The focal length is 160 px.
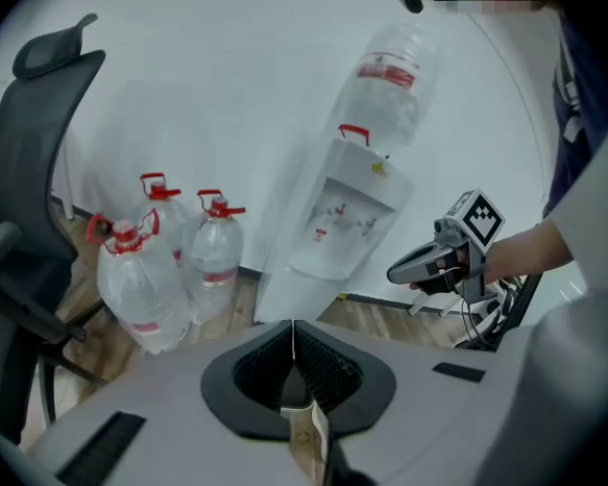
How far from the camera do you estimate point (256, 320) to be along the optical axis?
72.5 cm

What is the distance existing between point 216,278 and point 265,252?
295mm

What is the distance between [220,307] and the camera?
680 millimetres

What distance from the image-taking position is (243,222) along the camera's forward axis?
2.356 feet

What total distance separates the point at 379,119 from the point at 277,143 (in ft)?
1.22

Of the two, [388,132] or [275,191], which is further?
[275,191]

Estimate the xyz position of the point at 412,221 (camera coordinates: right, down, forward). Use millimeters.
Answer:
(627, -122, 816)

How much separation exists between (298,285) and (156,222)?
0.49 m

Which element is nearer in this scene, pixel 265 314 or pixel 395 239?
pixel 265 314

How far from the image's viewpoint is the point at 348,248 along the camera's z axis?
1.745 ft

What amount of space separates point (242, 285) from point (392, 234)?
920 millimetres

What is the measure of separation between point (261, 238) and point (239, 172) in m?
0.33

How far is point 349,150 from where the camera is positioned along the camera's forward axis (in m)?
0.33

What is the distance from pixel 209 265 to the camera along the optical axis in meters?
0.54

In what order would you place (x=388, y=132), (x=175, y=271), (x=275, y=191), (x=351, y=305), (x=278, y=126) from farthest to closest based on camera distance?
(x=351, y=305), (x=275, y=191), (x=278, y=126), (x=175, y=271), (x=388, y=132)

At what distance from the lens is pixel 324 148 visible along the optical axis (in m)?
0.35

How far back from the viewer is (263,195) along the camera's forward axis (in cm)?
65.4

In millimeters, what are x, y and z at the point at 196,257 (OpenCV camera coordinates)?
(-398, 53, 508)

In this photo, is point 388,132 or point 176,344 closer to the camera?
point 388,132

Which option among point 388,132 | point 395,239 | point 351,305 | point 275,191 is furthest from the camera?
point 351,305

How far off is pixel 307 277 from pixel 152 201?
0.64m

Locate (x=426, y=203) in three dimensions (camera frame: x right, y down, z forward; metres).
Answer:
(0.689, -0.218, 0.761)

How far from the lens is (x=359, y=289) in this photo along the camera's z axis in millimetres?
1088
